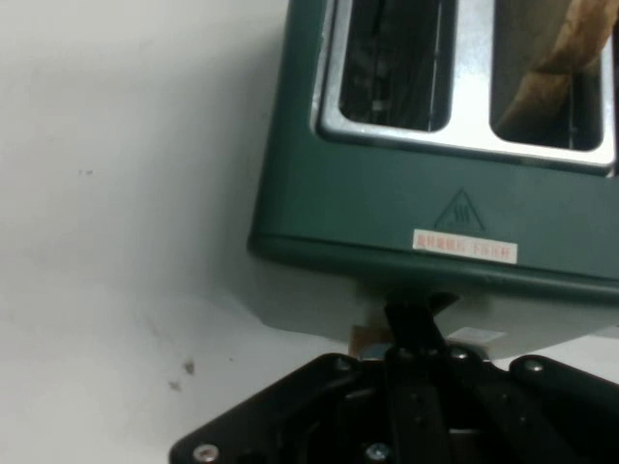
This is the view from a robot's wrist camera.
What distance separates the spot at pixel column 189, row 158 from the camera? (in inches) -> 14.2 inches
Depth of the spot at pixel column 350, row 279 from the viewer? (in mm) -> 175 millimetres
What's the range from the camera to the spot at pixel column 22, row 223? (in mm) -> 344 millimetres
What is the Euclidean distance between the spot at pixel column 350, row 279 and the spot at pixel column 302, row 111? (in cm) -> 5.3 centimetres
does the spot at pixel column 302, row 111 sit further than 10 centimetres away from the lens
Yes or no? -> yes
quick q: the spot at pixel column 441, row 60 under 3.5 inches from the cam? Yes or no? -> no
